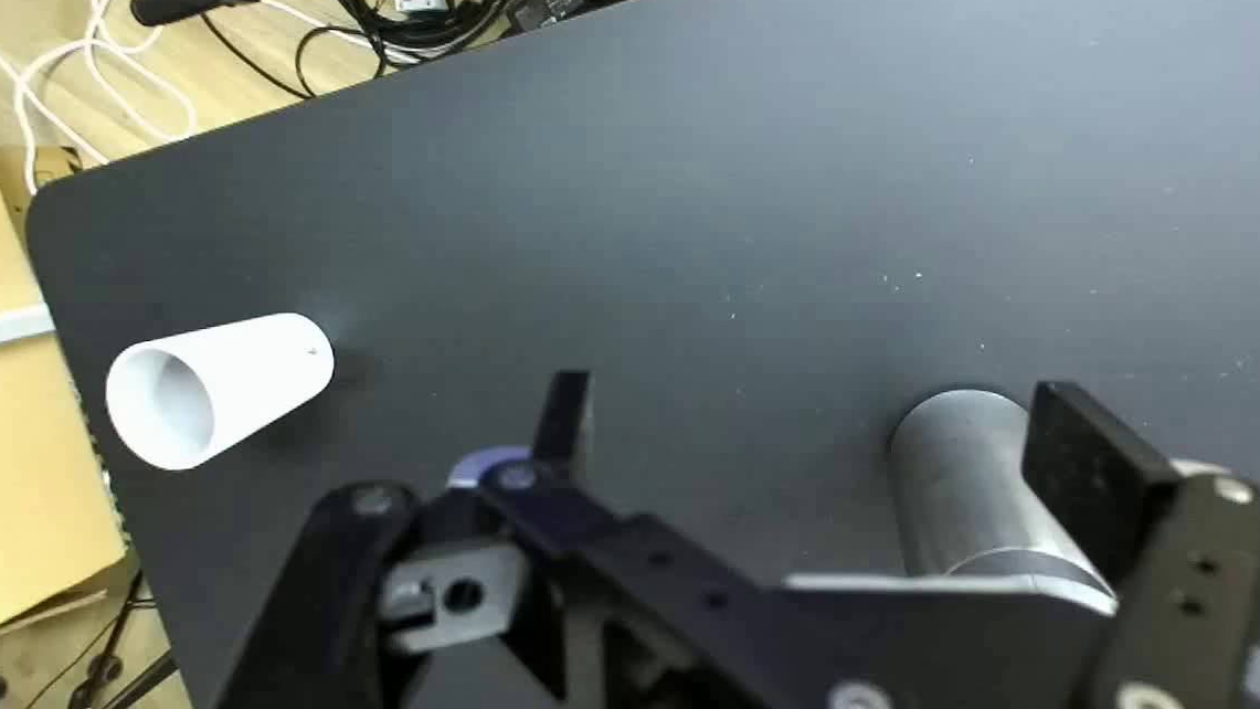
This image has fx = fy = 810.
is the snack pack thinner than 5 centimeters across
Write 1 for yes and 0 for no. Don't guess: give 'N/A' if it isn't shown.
N/A
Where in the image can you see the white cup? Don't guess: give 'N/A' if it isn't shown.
column 221, row 389
